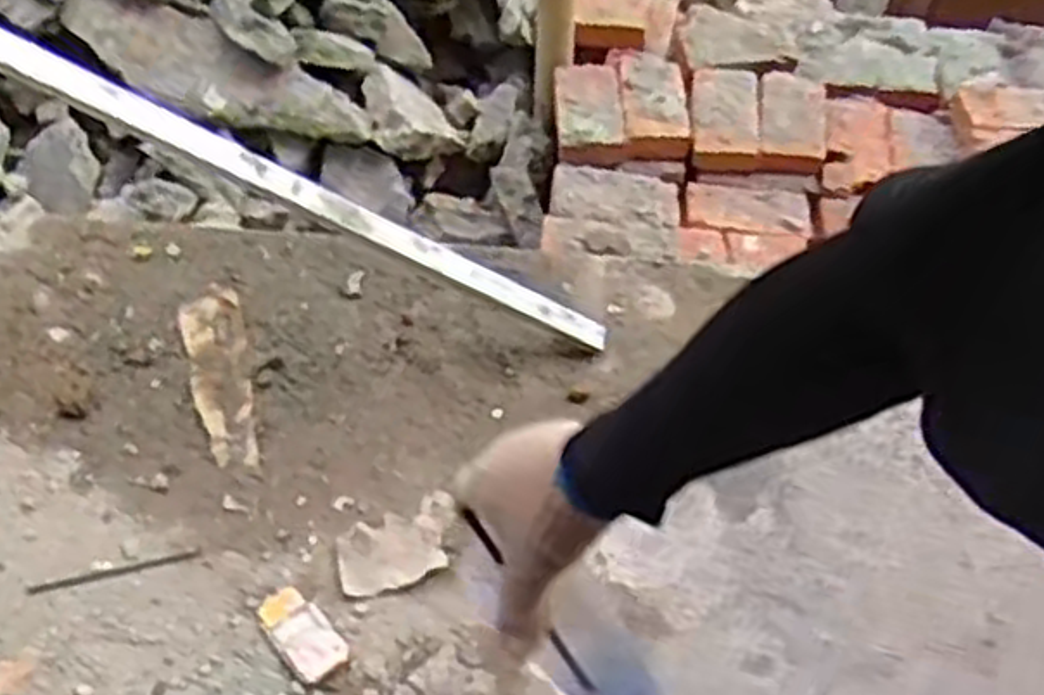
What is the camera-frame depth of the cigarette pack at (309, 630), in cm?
141.5
